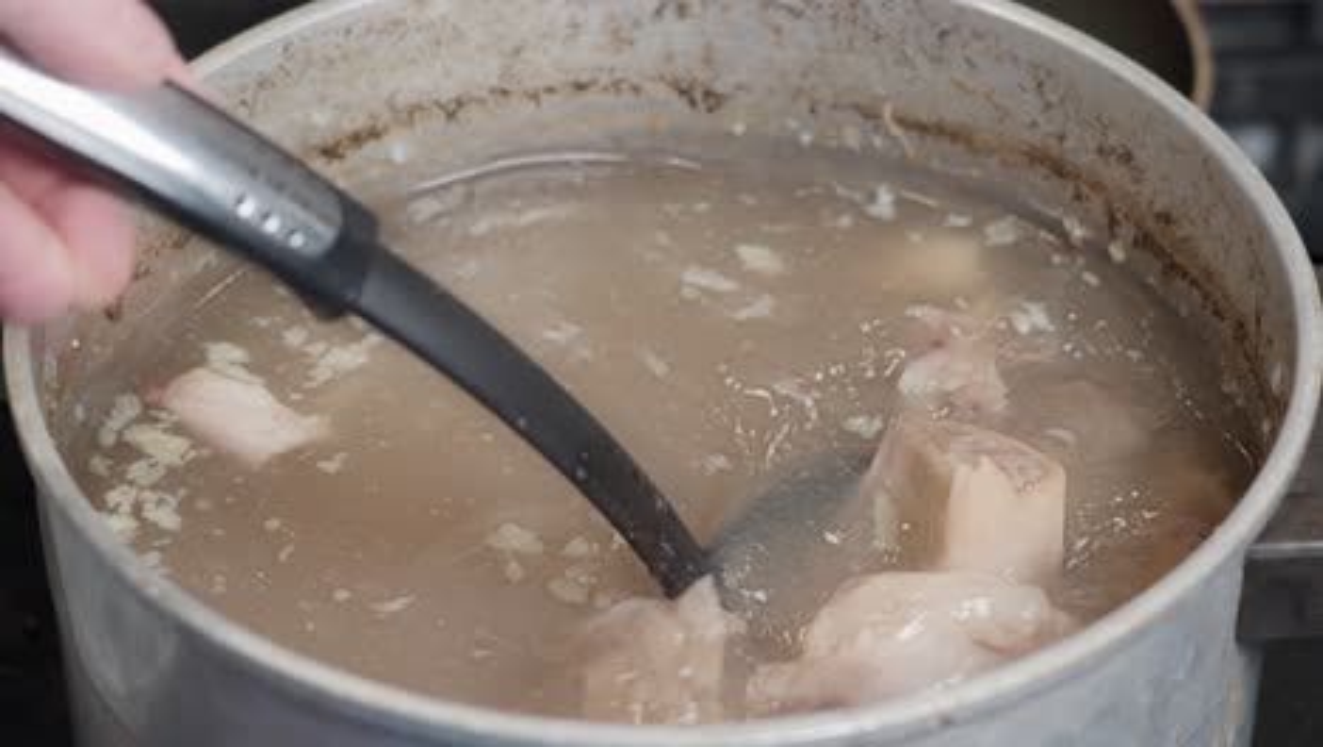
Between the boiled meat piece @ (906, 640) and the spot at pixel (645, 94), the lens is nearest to the boiled meat piece @ (906, 640).
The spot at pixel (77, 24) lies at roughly 67.9 cm from the camera.
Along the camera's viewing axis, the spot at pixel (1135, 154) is 84.1 cm out.
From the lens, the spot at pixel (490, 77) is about 89.9 cm away.
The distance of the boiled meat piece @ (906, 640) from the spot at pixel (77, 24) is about 22.0 cm.
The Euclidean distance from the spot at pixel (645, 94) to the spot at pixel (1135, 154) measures 14.5 cm.
